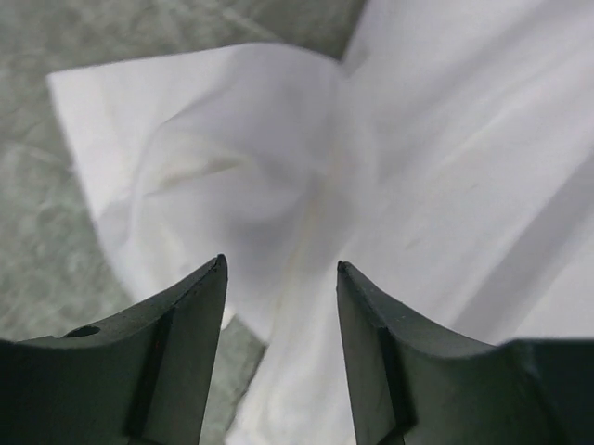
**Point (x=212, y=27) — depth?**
It's 18 cm away.

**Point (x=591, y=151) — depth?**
It's 20 cm away.

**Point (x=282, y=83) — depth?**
It's 18 cm away.

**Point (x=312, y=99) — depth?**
It's 19 cm away.

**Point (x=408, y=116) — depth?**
It's 19 cm away.

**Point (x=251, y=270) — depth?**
It's 20 cm away.

